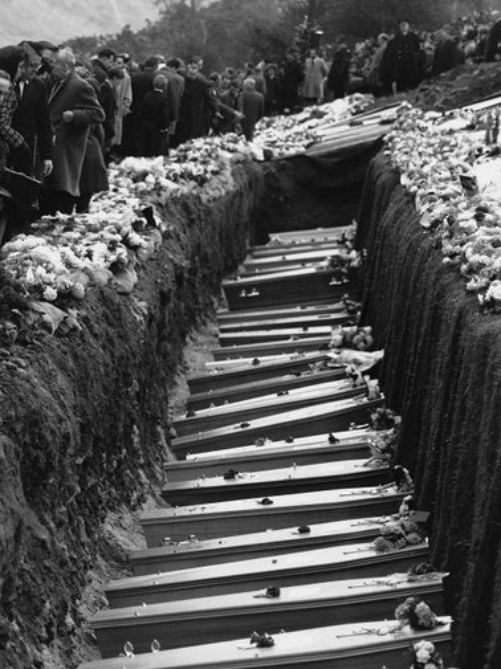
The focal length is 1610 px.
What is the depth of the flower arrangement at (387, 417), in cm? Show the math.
Endpoints: (368, 421), (401, 421)
Real span ≈ 33.7 cm
Apparent span = 401 - 368 = 33 px
Distance = focal length · real span / apparent span = 1610 · 33.7 / 33 = 1644.2 cm
